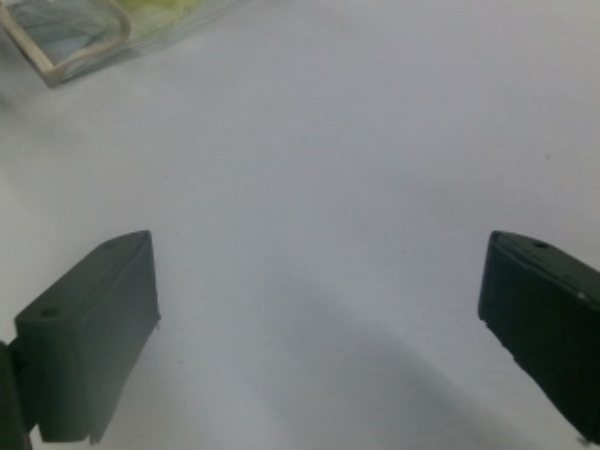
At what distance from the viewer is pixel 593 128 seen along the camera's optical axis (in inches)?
7.68

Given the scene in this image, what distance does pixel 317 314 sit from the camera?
6.04 inches

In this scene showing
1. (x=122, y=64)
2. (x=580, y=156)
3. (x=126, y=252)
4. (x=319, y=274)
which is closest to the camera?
(x=126, y=252)

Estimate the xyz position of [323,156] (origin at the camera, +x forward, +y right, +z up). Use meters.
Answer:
(0.206, 0.012, 0.034)

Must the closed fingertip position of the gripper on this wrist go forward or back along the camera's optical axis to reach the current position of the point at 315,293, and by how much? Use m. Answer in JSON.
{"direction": "forward", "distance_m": 0.046}

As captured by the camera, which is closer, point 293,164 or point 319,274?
point 319,274

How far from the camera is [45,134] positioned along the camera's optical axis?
24.9 centimetres

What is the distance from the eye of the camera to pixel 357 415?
0.423 feet

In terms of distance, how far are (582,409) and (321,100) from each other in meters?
0.197

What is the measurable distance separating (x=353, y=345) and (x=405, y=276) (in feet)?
0.115

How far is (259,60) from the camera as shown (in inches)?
10.62

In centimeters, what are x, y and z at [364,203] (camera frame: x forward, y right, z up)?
(18.4, 2.9, 1.0)

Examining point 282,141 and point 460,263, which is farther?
point 282,141

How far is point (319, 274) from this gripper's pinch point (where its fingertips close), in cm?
5.3

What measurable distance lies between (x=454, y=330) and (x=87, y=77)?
11.40 inches

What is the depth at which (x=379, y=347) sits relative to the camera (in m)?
0.143

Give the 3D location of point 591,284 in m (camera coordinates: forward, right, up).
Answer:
(0.073, 0.051, -0.010)

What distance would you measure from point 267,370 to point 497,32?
24.3cm

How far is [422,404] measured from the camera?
130 millimetres

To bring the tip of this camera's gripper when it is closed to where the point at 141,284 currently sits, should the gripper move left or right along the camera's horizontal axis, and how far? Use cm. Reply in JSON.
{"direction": "left", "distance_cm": 3.7}

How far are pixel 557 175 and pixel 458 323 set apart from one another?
8.7 cm

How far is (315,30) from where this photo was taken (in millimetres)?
285

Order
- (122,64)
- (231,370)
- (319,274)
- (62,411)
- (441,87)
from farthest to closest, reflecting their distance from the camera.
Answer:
1. (122,64)
2. (441,87)
3. (319,274)
4. (231,370)
5. (62,411)

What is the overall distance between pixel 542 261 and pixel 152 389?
12.7 cm

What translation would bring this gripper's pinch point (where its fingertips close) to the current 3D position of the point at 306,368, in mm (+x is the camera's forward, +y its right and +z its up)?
(28, -1, -43)

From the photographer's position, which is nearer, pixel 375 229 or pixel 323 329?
pixel 323 329

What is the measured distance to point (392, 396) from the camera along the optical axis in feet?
0.434
